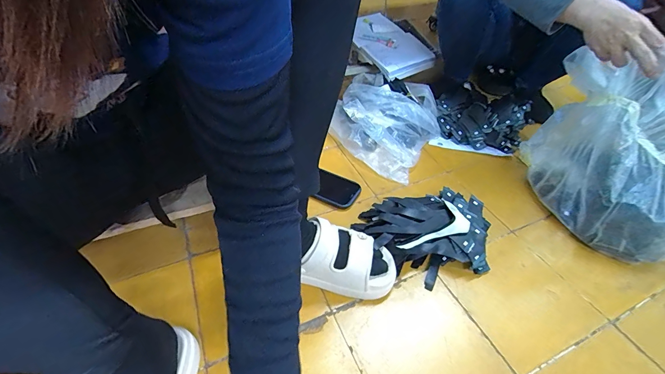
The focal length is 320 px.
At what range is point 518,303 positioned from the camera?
0.53 m

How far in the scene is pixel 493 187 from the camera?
0.70 meters

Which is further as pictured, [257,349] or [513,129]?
[513,129]

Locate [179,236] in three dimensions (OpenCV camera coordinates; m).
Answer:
(-0.294, 0.094, 0.622)

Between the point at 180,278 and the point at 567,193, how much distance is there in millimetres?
753

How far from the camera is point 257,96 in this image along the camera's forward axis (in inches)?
9.10

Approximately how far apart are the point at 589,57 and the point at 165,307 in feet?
2.59

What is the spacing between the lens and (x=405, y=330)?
1.655 feet

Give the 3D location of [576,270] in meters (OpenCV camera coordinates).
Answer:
(0.422, 0.144, 0.562)

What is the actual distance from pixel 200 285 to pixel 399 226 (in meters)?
0.36

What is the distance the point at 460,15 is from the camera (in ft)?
2.51

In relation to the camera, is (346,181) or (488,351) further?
(346,181)

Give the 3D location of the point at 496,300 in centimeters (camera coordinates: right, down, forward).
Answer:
(26.8, 18.5, 53.1)

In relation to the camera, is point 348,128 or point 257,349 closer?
point 257,349

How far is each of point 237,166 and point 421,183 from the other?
55.6cm

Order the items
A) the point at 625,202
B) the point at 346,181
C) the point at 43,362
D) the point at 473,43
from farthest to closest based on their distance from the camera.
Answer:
the point at 473,43 → the point at 346,181 → the point at 625,202 → the point at 43,362

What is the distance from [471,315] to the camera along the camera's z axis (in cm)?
51.6

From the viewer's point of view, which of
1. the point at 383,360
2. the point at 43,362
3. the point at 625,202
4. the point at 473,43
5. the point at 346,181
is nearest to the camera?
the point at 43,362

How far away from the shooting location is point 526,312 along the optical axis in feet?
1.69

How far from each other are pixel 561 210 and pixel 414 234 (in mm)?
293

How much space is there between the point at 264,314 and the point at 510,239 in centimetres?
52.7

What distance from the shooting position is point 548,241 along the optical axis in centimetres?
60.4

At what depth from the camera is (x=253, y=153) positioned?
256 mm
